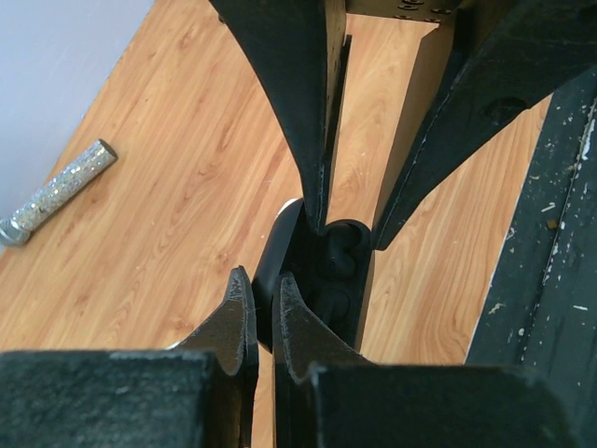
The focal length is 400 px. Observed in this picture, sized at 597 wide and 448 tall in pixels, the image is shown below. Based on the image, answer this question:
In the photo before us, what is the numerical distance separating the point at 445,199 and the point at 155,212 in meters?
0.370

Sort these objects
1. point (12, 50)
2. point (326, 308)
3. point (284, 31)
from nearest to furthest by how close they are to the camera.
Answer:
point (284, 31), point (326, 308), point (12, 50)

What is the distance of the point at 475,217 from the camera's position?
15.35 inches

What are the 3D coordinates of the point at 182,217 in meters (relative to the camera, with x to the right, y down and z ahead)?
(-0.154, -0.008, 0.524)

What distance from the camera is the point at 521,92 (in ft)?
0.267

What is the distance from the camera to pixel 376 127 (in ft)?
1.544

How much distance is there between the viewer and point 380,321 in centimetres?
38.2

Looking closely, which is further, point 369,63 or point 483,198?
point 369,63

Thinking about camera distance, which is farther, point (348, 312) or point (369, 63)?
point (369, 63)

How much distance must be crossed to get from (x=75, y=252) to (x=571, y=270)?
604 millimetres

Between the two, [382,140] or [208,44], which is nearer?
[382,140]

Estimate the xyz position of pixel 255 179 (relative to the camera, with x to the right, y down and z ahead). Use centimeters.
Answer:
(-5.5, -5.5, 50.5)

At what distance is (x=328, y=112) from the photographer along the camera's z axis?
105 millimetres

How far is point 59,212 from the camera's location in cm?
62.7

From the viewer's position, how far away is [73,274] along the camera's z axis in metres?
0.559

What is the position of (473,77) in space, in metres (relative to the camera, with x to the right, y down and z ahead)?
(0.033, -0.028, 0.079)

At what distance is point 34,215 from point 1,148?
12.4cm

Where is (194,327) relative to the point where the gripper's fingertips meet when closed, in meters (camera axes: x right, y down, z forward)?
(-0.107, 0.099, 0.303)

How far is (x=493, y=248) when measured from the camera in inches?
14.70

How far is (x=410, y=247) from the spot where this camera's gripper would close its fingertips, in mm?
279

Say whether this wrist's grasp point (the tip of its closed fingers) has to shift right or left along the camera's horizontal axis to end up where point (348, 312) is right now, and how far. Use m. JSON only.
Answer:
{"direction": "right", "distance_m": 0.029}

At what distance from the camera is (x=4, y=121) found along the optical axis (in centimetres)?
60.4

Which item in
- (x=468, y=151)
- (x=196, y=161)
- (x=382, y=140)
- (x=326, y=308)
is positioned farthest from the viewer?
(x=196, y=161)

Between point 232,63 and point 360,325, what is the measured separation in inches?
21.99

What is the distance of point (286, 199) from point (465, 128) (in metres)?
0.383

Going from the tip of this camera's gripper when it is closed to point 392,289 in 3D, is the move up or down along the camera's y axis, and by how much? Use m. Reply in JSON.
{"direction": "down", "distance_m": 0.044}

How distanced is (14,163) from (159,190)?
0.288m
